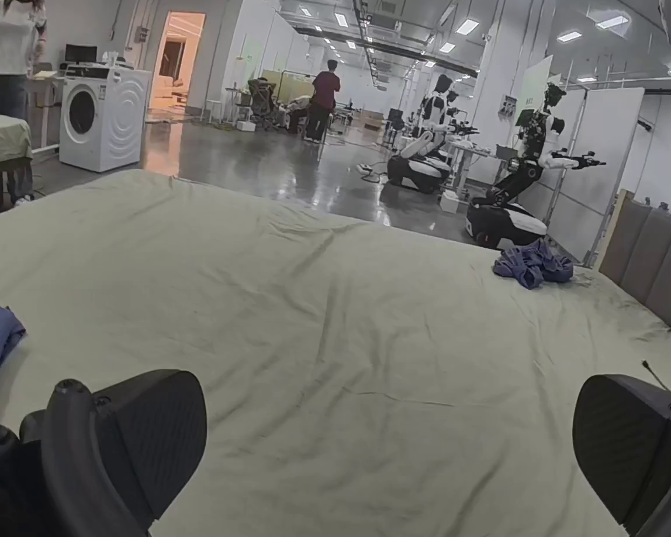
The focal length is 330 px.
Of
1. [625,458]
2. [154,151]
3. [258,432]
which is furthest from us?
[154,151]

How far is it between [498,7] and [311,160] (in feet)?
16.453

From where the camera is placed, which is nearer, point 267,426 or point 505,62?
point 267,426

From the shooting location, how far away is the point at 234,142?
4.835 m

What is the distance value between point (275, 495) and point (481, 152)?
4280 millimetres

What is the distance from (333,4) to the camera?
645.5 cm

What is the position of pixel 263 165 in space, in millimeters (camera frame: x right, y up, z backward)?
(-922, 1247, -3935)

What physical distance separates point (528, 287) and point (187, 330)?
2.894 ft

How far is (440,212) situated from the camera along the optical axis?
11.404ft

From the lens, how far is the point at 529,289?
0.864m

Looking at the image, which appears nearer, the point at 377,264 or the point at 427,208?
the point at 377,264

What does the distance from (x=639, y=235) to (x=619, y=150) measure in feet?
6.394

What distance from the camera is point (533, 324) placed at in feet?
2.218

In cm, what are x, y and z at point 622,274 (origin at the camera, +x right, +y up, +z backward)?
(110.8, -7.2, -97.0)

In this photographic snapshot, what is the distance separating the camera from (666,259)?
747 mm

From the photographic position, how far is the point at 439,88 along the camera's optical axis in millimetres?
3753

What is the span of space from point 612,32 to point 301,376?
1021.0 centimetres

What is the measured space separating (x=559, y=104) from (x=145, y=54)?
339.30 inches

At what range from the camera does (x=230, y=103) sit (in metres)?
6.520

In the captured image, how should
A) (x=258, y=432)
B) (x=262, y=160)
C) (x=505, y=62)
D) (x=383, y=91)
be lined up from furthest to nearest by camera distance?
(x=383, y=91) → (x=505, y=62) → (x=262, y=160) → (x=258, y=432)

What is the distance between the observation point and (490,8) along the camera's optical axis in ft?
16.732

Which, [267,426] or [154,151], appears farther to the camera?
[154,151]

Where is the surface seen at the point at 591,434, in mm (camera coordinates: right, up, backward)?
(77, -58, -77)
